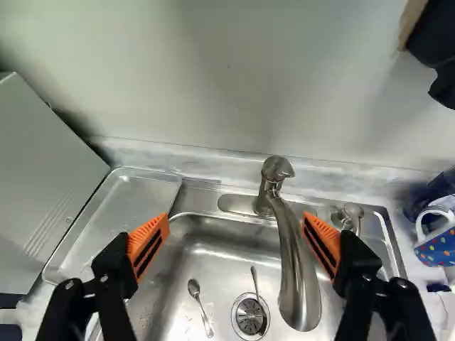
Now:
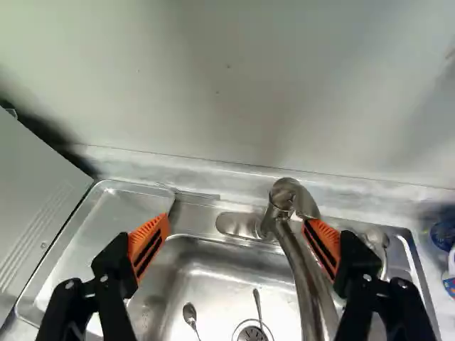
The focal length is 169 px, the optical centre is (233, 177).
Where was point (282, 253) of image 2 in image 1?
[275, 230]
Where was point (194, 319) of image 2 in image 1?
[198, 292]
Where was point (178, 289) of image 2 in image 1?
[183, 266]
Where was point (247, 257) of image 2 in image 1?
[245, 236]
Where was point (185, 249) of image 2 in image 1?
[190, 228]
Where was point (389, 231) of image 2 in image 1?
[367, 208]
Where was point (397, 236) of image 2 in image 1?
[374, 212]
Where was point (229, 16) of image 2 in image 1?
[230, 31]
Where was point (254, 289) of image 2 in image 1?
[252, 266]
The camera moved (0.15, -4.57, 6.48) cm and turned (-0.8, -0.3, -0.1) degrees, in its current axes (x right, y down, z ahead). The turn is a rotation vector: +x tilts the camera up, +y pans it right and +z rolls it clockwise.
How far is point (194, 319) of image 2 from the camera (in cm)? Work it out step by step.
In image 1: (198, 292)
Lens distortion: small
Without the rotation = (198, 292) rotated by (0.8, 0.3, 0.1) degrees = (199, 288)
Shift in y = 288 - 319 = -31 px
Pixels from centre = 288 - 177 = 111 px
Depth = (focal length · move down - pixels from centre · move ahead) / shift = (169 · (-4.57) - 111 · 6.48) / (-31) = (-772.33 - 719.28) / (-31) = -1491.61 / (-31) = 48.1 cm
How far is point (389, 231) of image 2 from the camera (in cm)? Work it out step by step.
In image 1: (367, 208)
Lens distortion: small
Without the rotation = (367, 208) rotated by (0.8, 0.3, 0.1) degrees = (368, 206)
Shift in y = 206 - 231 = -25 px
Pixels from centre = 206 - 177 = 29 px
Depth = (focal length · move down - pixels from centre · move ahead) / shift = (169 · (-4.57) - 29 · 6.48) / (-25) = (-772.33 - 187.92) / (-25) = -960.25 / (-25) = 38.4 cm
